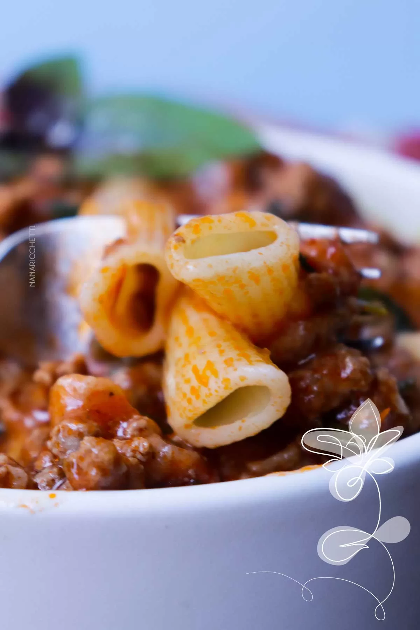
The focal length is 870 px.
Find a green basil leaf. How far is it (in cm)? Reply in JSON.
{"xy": [156, 137], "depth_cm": 19.0}
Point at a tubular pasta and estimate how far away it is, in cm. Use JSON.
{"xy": [218, 379], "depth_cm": 11.7}
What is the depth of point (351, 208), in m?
0.164
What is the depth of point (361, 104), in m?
0.146
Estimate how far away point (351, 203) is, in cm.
16.5
